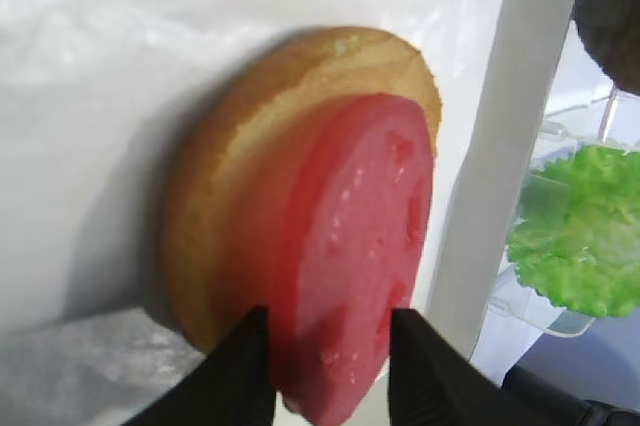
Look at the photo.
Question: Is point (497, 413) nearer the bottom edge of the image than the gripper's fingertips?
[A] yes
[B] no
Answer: [A]

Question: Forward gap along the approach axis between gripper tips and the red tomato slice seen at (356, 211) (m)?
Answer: 0.006 m.

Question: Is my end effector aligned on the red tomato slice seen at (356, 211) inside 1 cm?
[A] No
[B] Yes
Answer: [A]

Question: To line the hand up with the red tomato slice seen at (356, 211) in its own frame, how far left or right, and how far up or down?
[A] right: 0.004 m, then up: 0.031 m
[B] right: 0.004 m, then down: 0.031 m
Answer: [A]

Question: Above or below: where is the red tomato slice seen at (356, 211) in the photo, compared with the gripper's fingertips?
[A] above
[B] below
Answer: [A]

